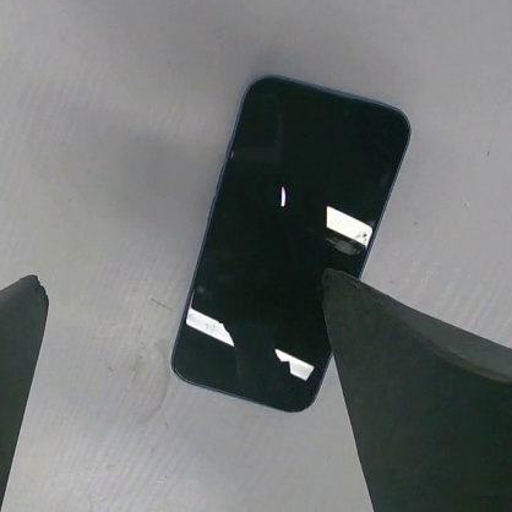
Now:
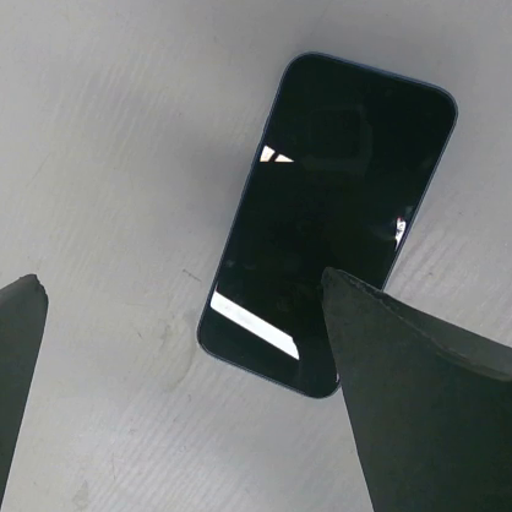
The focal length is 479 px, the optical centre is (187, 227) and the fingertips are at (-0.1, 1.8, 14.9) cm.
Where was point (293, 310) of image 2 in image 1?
[264, 330]
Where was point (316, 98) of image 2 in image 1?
[278, 119]
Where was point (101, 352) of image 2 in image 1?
[69, 390]
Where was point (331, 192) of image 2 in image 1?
[297, 209]
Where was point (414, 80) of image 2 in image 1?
[370, 100]
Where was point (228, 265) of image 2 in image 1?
[198, 290]
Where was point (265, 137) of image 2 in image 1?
[228, 158]
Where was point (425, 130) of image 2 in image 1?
[382, 147]
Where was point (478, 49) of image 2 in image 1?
[423, 69]
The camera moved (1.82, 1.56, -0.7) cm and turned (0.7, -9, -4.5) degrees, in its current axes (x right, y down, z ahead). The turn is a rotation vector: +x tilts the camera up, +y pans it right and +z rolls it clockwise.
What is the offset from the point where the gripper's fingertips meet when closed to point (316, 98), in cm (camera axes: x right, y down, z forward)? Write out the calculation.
In image 1: (278, 119)
Lens distortion: small
Without the rotation = (278, 119) rotated by (-0.7, 9, 4.5) degrees = (367, 131)
Disparity in x = 367 - 316 = 51 px
Pixels from centre = 367 - 187 = 180 px
Depth = (focal length * move right - pixels from centre * move ahead) / disparity = (479 * 1.82 - 180 * (-0.7)) / 51 = (871.78 - (-126)) / 51 = 997.78 / 51 = 19.6 cm
Right of the camera = (x - centre x) * depth / focal length = (316 - 187) * 19.6 / 479 = 5.3 cm
Down from the camera = (y - centre y) * depth / focal length = (98 - 227) * 19.6 / 479 = -5.3 cm
Offset = (right, down, depth) - fingertips = (5.3, -5.3, 19.6) - (-0.1, 1.8, 14.9) = (5.4, -7.1, 4.7) cm
Between the fingers? no
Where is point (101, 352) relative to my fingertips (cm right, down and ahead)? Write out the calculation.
In image 1: (69, 390)
Lens distortion: small
Without the rotation = (69, 390) rotated by (-0.7, 9, 4.5) degrees = (134, 385)
Disparity in x = 134 - 101 = 33 px
Pixels from centre = 134 - 187 = -53 px
Depth = (focal length * move right - pixels from centre * move ahead) / disparity = (479 * 1.82 - (-53) * (-0.7)) / 33 = (871.78 - 37.1) / 33 = 834.68 / 33 = 25.3 cm
Right of the camera = (x - centre x) * depth / focal length = (101 - 187) * 25.3 / 479 = -4.5 cm
Down from the camera = (y - centre y) * depth / focal length = (352 - 227) * 25.3 / 479 = 6.6 cm
Offset = (right, down, depth) - fingertips = (-4.5, 6.6, 25.3) - (-0.1, 1.8, 14.9) = (-4.4, 4.8, 10.4) cm
Between the fingers? no
